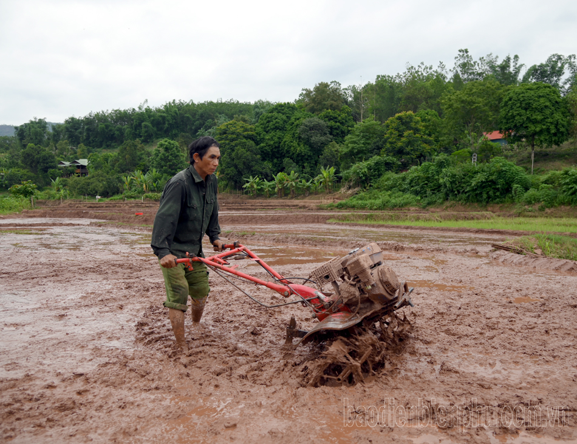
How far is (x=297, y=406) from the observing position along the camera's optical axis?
2.78 m

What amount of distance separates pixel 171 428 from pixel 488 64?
185 ft

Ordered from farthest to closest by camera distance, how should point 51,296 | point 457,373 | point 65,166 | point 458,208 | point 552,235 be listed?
1. point 65,166
2. point 458,208
3. point 552,235
4. point 51,296
5. point 457,373

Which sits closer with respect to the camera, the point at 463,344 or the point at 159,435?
the point at 159,435

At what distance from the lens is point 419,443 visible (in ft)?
7.77

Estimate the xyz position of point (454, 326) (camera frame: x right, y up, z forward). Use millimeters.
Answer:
(1849, -1167, 4367)

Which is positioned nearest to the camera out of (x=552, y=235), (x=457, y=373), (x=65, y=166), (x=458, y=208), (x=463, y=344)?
(x=457, y=373)

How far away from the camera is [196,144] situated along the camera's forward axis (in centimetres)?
374

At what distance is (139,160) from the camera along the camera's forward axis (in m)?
55.5

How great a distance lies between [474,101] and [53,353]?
1285 inches

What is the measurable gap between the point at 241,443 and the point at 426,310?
131 inches

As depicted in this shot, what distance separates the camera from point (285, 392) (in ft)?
9.74

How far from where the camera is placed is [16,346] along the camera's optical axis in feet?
13.0

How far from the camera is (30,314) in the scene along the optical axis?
5023mm

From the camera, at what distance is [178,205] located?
3.59m

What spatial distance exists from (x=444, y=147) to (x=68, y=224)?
30.6 metres

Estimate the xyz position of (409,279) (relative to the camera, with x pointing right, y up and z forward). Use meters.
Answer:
(2.16, -1.02, 7.00)

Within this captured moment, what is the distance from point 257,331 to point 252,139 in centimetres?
3935

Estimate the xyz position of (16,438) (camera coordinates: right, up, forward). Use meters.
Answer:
(-1.70, -1.35, 2.45)

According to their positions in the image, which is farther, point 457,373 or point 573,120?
point 573,120

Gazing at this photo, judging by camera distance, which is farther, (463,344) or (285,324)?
(285,324)

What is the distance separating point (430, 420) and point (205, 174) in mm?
2778

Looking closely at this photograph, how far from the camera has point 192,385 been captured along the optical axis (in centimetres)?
312
